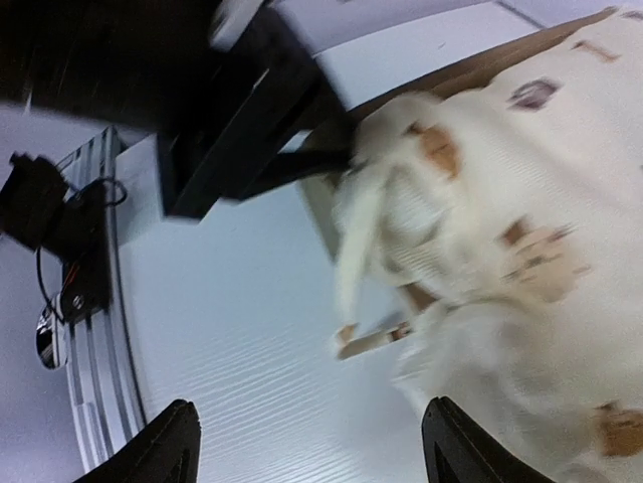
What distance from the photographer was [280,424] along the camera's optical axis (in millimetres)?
251

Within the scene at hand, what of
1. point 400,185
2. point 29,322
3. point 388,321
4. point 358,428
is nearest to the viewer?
point 400,185

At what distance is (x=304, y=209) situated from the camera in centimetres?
33.8

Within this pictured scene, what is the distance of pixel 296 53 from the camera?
0.334 feet

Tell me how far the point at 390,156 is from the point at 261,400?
8.64 inches

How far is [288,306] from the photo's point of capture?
0.296m

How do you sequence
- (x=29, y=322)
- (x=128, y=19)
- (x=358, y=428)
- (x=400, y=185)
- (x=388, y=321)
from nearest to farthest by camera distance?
(x=128, y=19) → (x=400, y=185) → (x=358, y=428) → (x=388, y=321) → (x=29, y=322)

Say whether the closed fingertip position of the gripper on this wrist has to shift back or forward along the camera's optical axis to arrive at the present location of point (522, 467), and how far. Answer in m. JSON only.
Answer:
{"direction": "back", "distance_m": 0.040}

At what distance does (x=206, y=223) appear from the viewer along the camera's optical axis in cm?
35.8

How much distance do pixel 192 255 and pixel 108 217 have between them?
15.1 cm

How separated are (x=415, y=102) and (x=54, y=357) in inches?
17.26

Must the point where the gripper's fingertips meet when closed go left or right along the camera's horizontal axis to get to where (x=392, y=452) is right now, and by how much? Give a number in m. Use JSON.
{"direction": "right", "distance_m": 0.059}

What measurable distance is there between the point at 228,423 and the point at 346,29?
1.781 ft

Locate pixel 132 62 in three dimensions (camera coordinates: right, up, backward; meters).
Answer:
(-0.056, 0.055, -0.087)

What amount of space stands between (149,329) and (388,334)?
232mm

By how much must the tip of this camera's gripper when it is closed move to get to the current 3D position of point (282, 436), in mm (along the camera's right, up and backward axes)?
(-25, -103, -152)

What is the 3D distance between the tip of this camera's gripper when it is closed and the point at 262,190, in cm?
9.6

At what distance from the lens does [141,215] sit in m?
0.388

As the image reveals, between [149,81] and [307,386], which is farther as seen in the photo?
[307,386]

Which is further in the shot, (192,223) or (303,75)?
(192,223)

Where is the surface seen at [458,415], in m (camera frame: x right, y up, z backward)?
(0.038, -0.046, -0.078)

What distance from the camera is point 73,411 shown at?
274 millimetres

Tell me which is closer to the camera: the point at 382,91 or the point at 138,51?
the point at 138,51

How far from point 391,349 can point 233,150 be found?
0.213 m

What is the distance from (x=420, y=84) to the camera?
178mm

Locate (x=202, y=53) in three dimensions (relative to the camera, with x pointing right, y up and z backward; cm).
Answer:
(-3.5, 5.9, -9.4)

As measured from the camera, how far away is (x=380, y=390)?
0.811ft
